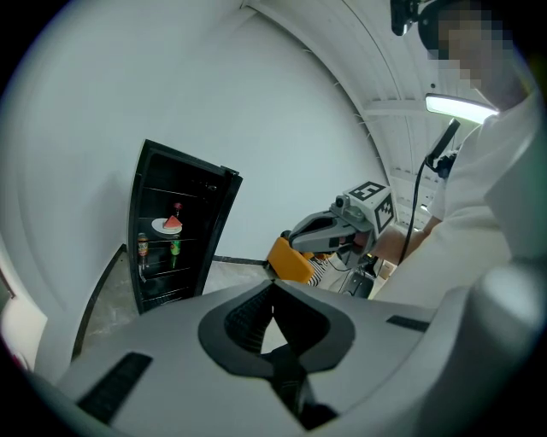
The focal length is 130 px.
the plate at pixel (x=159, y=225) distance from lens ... 516 mm
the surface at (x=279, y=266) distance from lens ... 1538 mm
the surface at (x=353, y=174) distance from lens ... 1642 mm
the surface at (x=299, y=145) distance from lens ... 1187 mm
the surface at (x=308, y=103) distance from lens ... 1014 mm
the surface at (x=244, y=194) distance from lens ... 1207 mm
